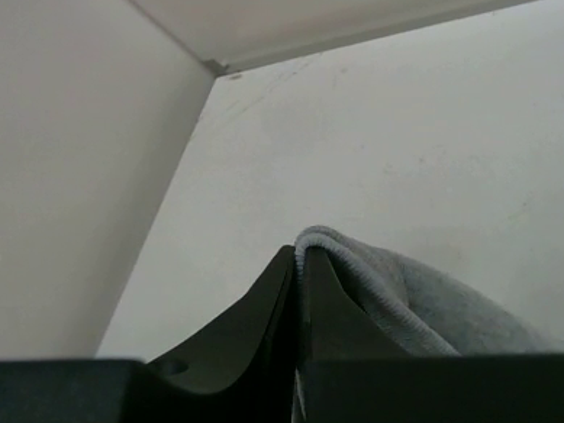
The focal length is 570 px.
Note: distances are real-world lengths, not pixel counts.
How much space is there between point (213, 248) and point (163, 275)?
10.0 centimetres

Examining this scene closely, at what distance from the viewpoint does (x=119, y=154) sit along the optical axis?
95.2 centimetres

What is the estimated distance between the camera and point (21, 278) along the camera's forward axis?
0.839 meters

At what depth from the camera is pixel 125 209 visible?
3.147ft

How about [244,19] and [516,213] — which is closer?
[516,213]

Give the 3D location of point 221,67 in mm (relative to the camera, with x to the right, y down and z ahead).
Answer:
(-108, -259, 1021)

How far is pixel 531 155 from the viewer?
524mm

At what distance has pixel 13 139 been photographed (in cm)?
82.9

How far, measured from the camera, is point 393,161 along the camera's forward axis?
2.086 ft

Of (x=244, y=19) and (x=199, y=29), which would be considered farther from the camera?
(x=199, y=29)

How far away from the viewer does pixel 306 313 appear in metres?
0.098

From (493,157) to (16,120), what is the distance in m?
0.654

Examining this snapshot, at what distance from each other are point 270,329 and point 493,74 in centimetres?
58.0

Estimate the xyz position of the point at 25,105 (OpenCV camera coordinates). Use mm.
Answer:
(-370, -155, 839)

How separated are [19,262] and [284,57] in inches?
19.40

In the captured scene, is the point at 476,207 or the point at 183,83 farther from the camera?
the point at 183,83

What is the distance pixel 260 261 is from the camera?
706 mm

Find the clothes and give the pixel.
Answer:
(435, 307)
